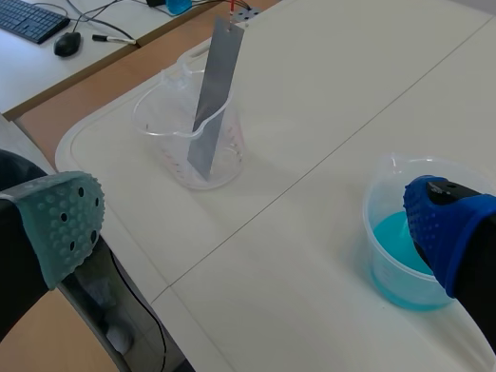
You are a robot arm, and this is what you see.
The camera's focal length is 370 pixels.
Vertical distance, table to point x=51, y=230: 0.223 metres.
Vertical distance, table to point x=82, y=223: 0.216 metres.
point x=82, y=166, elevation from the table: 0.000 metres.
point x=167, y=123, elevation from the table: 0.050 metres.
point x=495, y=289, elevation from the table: 0.213 metres.
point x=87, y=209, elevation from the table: 0.217 metres.
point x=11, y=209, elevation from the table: 0.235 metres.
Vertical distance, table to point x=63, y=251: 0.216 metres.
